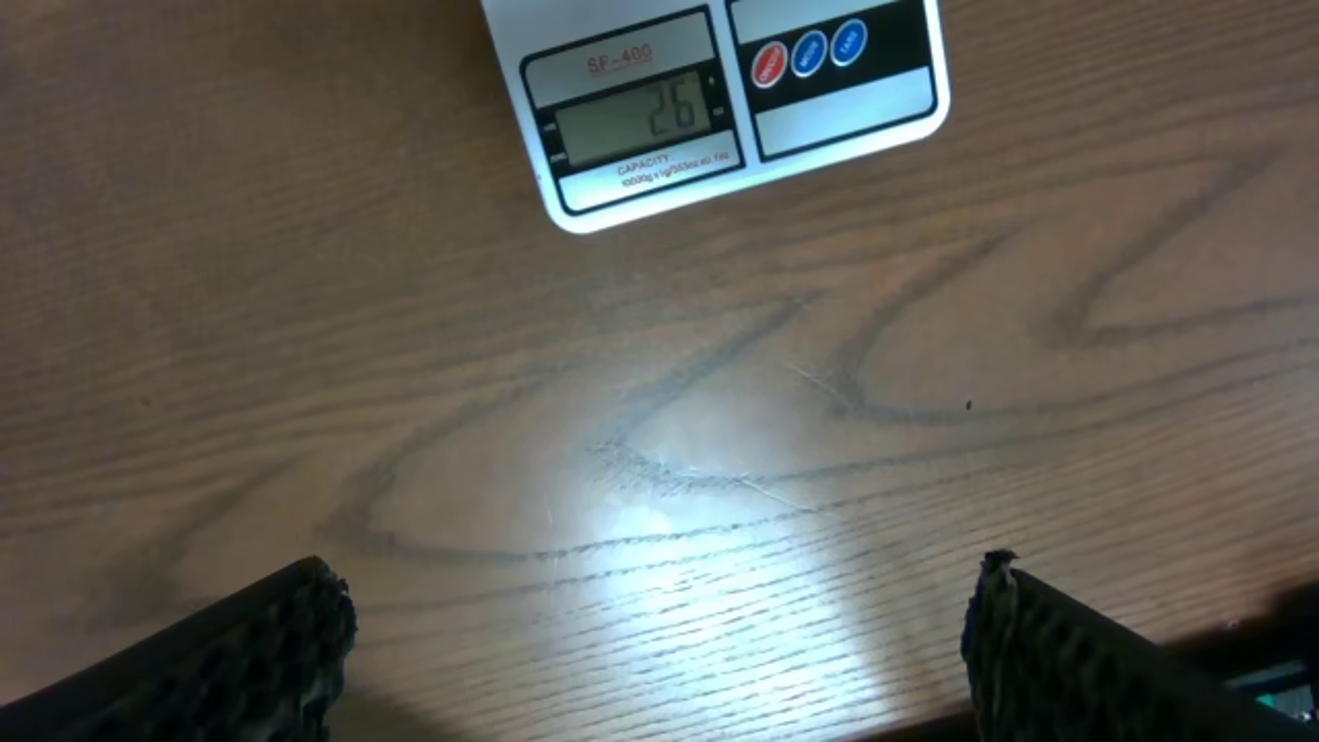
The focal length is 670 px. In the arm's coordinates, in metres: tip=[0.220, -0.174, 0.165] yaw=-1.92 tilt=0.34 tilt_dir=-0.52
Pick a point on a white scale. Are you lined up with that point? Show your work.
White scale: pixel (689, 99)
Where the gripper would land: (635, 401)
Error right in the image ≈ 0.017 m
Error up in the image ≈ 0.112 m
Image right, in the arm's axes = (cos(yaw), sin(yaw)) = (cos(-1.92), sin(-1.92)) = (-0.342, -0.940)
Image up, in the arm's axes = (-sin(yaw), cos(yaw)) = (0.940, -0.342)
Move = error right · image right + error up · image up = 0.017 · (-0.342, -0.940) + 0.112 · (0.940, -0.342) = (0.099, -0.054) m
New position = tip + move = (0.220, -0.174) + (0.099, -0.054) = (0.319, -0.228) m
Length of the move = √(0.099² + (-0.054)²) = 0.113 m
Lined up (within 0.02 m)? 0.113 ≥ 0.02, so no
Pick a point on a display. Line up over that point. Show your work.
Display: pixel (652, 114)
Where the gripper would land: (635, 401)
Error right in the image ≈ 0.004 m
Error up in the image ≈ 0.106 m
Image right, in the arm's axes = (cos(yaw), sin(yaw)) = (cos(-1.92), sin(-1.92)) = (-0.342, -0.940)
Image up, in the arm's axes = (-sin(yaw), cos(yaw)) = (0.940, -0.342)
Move = error right · image right + error up · image up = 0.004 · (-0.342, -0.940) + 0.106 · (0.940, -0.342) = (0.098, -0.040) m
New position = tip + move = (0.220, -0.174) + (0.098, -0.040) = (0.318, -0.214) m
Length of the move = √(0.098² + (-0.040)²) = 0.106 m
Lined up before moving (within 0.02 m)? 0.106 ≥ 0.02, so no
